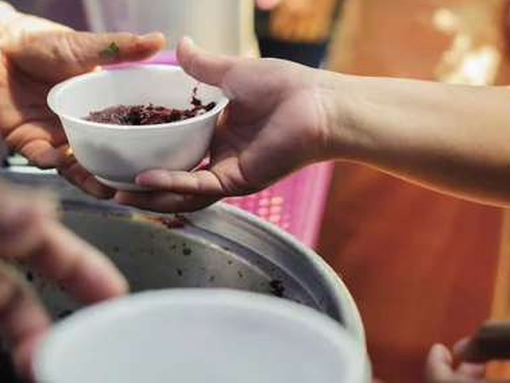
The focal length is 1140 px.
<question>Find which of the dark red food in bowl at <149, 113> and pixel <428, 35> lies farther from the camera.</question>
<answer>pixel <428, 35></answer>
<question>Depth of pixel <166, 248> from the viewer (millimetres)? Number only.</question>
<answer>755</answer>
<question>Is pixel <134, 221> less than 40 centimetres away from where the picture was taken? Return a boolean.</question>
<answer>False</answer>
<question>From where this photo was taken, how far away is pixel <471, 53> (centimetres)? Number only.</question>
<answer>115.2</answer>
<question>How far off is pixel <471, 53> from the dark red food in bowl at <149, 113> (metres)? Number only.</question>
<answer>0.482</answer>
